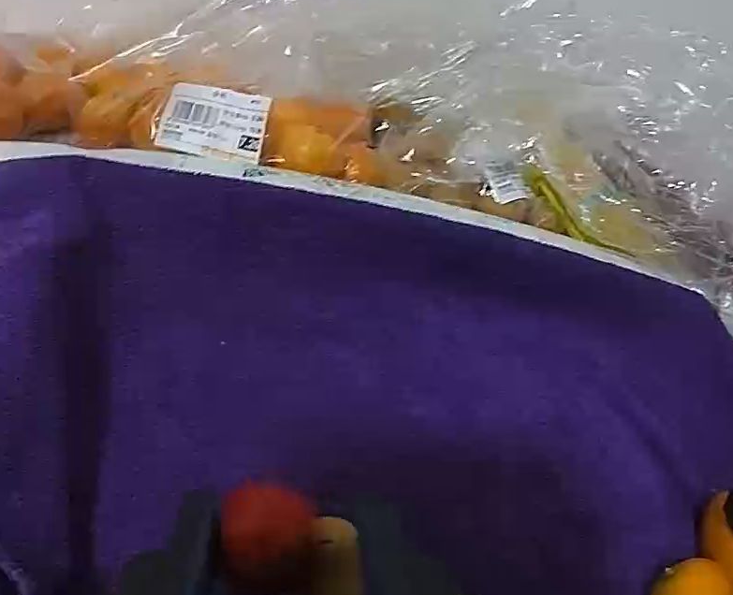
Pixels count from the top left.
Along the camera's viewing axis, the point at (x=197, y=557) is 9 cm out.
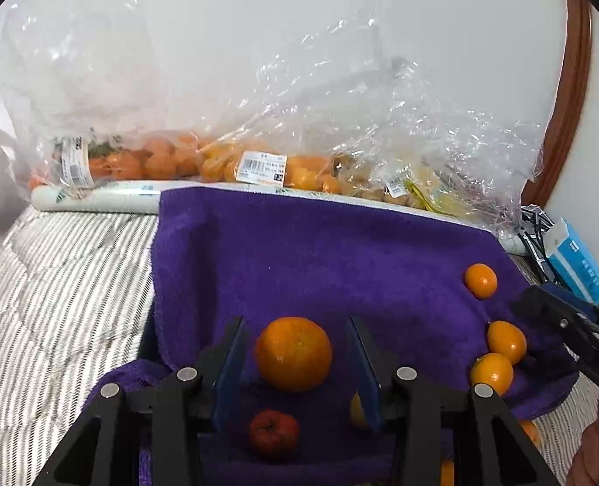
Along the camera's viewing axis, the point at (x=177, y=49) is 22 cm out.
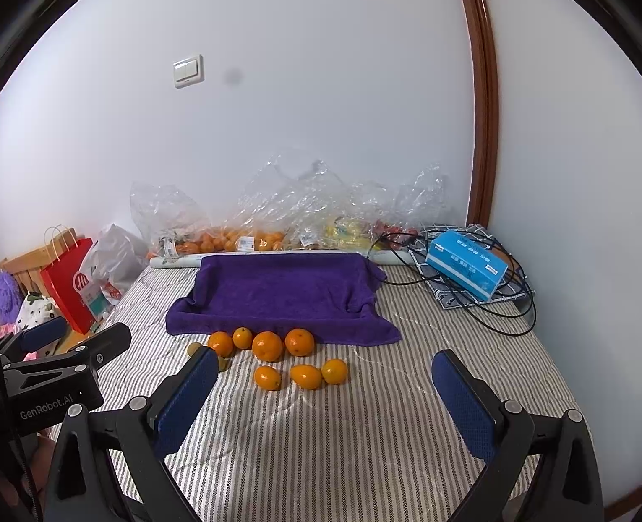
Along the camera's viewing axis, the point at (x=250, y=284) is 52 cm out.
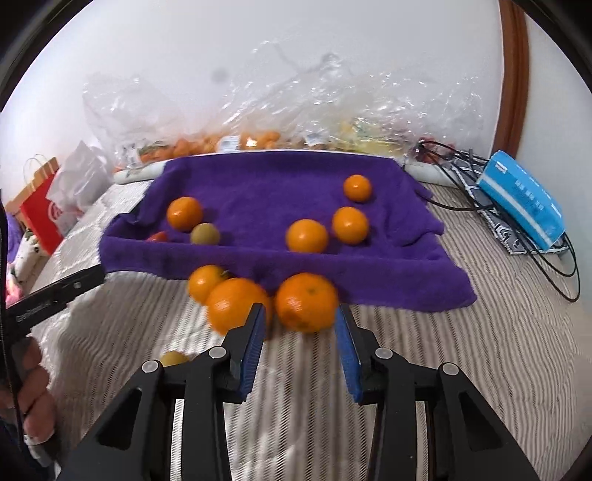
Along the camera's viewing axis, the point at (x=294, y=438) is 10 cm out.
